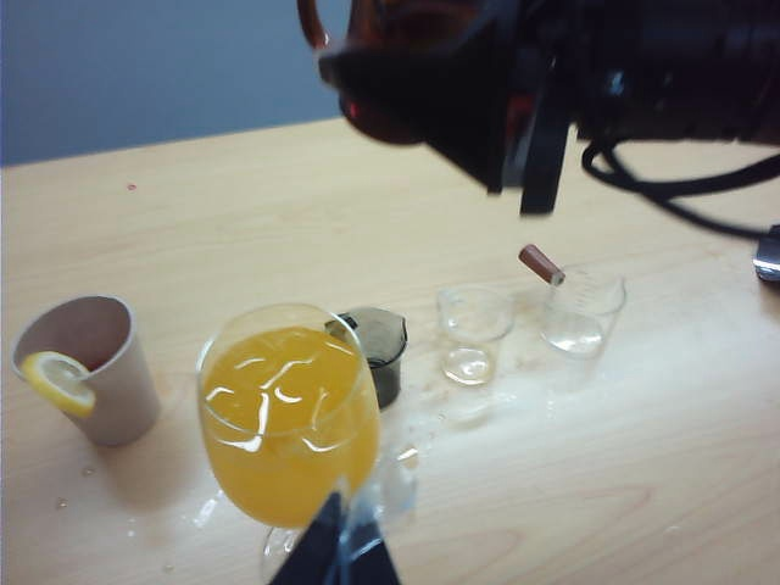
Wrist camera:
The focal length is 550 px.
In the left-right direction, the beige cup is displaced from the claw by 21.5cm left.
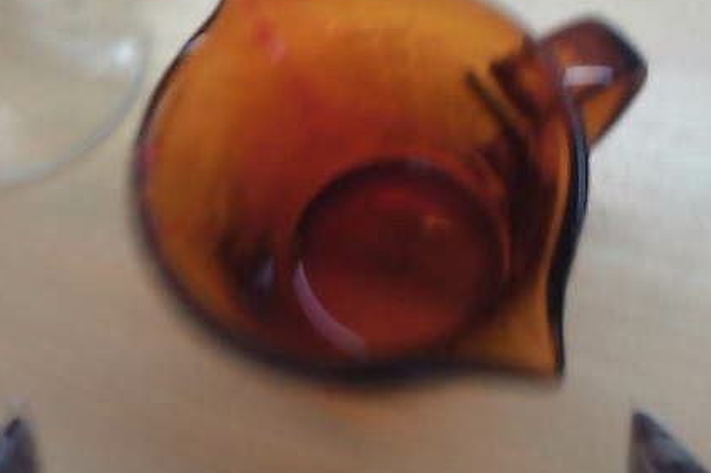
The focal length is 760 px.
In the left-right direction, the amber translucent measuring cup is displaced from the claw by 1.1cm right.
